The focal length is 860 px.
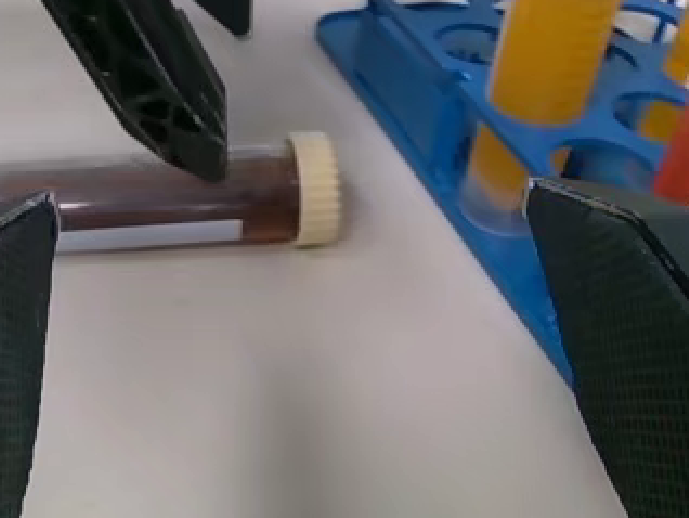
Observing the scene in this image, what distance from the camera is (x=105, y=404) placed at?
20.4 cm

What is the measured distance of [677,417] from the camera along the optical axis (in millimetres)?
77

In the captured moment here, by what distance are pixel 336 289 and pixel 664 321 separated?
0.172 m

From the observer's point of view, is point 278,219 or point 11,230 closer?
point 11,230

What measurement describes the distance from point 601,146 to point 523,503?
3.91 inches

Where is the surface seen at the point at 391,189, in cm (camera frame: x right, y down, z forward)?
(1.5, -2.3, 28.6)

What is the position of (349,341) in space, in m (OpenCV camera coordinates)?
(0.001, 0.022, 0.232)

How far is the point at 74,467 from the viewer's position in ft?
0.623

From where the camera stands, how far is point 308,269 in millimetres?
252

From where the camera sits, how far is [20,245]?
8.6cm

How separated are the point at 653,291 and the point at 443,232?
0.637ft

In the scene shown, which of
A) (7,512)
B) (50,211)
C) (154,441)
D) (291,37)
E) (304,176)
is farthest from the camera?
(291,37)

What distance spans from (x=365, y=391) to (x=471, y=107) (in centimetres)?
9.0

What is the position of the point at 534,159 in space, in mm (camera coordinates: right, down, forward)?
(50, -27, 234)

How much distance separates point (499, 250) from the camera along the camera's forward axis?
0.262 m

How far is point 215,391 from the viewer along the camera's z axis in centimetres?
21.3

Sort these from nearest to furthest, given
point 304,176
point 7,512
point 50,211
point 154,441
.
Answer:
point 7,512
point 50,211
point 154,441
point 304,176

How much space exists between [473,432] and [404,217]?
0.083m

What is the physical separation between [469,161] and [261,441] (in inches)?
4.58

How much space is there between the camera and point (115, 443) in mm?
196

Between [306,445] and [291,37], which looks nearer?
[306,445]

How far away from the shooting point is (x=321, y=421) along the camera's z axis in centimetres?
21.1

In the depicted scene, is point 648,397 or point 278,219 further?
point 278,219
